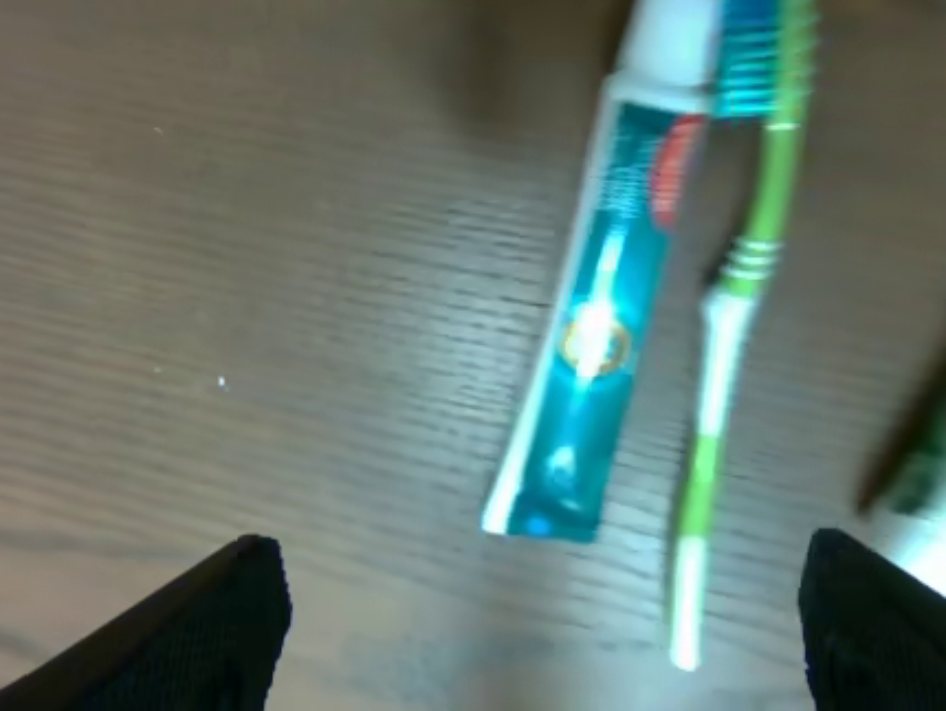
[request] In tool terms, how much left/right and up/down until the tool tip points at the toothpaste seen at <608, 293>?
[reply] 20 millimetres right, 6 millimetres up
[request] how far forward must the claw go to be level with the toothpaste seen at <608, 293>
[reply] 76 millimetres
